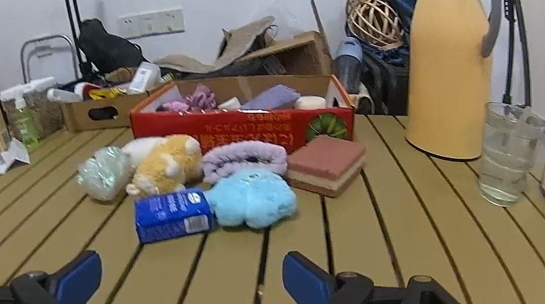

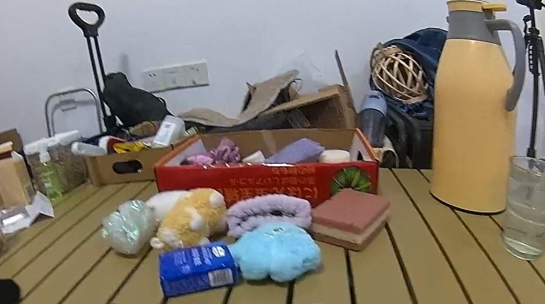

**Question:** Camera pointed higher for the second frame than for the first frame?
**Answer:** yes

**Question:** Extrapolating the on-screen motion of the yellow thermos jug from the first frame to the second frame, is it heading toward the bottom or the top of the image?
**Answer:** the bottom

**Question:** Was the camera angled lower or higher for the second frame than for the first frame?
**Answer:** higher

